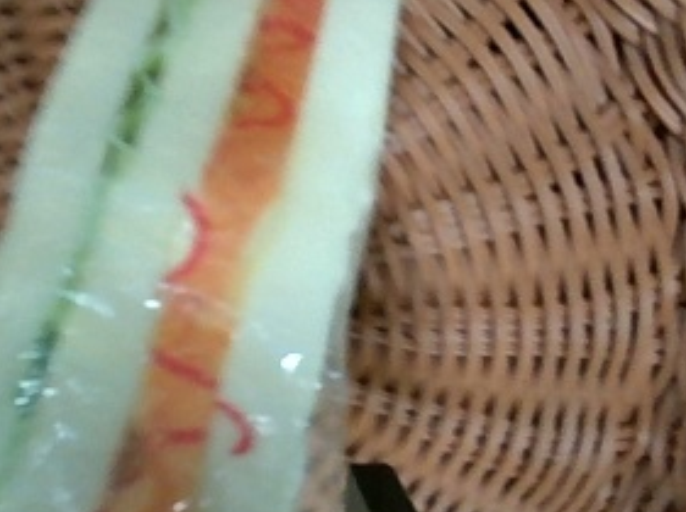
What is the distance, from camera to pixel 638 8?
173 mm

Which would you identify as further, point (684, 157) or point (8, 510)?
point (684, 157)

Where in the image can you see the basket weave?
[633,57]

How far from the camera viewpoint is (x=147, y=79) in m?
0.139

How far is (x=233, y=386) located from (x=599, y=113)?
0.099 m

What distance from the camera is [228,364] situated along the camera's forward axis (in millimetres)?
121

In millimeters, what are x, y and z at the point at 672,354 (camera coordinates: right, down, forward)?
(63, 19, 200)

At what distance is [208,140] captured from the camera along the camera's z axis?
13.3cm

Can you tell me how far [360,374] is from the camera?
0.198 meters

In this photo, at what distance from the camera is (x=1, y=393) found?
4.47 inches

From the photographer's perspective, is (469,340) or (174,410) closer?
(174,410)

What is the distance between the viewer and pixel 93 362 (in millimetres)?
116

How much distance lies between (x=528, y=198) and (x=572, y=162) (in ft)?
0.035

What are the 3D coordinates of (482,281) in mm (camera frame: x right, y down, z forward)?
(26, 5, 192)

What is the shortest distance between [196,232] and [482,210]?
0.077 m

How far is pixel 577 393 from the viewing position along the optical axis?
200 mm

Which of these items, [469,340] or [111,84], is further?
[469,340]

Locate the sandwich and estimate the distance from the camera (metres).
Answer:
(169,301), 0.122 metres

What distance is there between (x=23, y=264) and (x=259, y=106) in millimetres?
41
